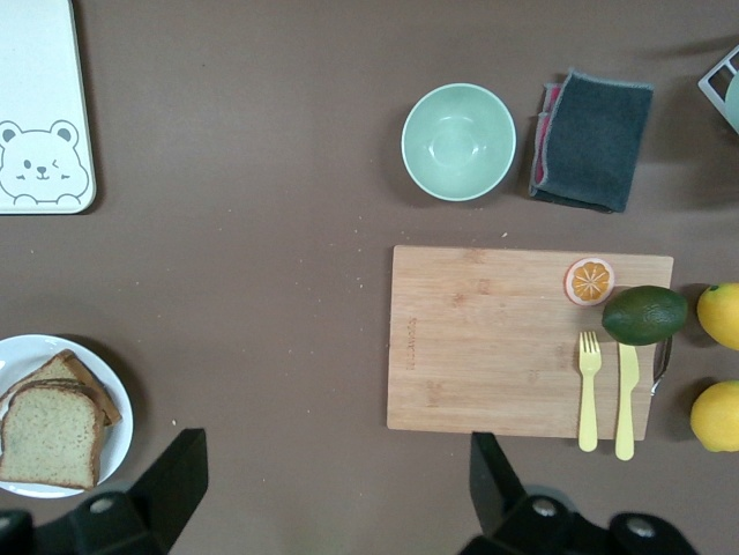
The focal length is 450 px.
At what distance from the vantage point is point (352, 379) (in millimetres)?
583

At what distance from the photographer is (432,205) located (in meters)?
0.536

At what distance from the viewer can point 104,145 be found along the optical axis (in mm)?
544

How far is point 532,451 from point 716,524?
0.873 ft

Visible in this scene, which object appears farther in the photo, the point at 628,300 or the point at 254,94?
the point at 254,94

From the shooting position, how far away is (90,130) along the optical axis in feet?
1.777

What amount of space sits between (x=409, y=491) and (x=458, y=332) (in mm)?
242

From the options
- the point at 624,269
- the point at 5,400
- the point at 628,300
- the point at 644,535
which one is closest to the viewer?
the point at 644,535

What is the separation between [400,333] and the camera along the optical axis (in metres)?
0.553

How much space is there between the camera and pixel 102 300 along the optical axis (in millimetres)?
584

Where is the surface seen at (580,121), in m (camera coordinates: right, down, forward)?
(0.230, -0.174, 0.492)

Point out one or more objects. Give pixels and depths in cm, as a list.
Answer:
- plate [120, 406]: 58.2 cm
- cutting board [484, 346]: 54.9 cm

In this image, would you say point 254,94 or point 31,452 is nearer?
point 254,94

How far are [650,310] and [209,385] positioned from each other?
54.1 cm

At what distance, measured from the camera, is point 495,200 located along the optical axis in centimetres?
53.1

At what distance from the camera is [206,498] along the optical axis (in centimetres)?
63.1

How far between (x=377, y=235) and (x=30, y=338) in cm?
46.0

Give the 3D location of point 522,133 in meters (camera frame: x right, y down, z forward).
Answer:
(0.174, -0.169, 0.515)
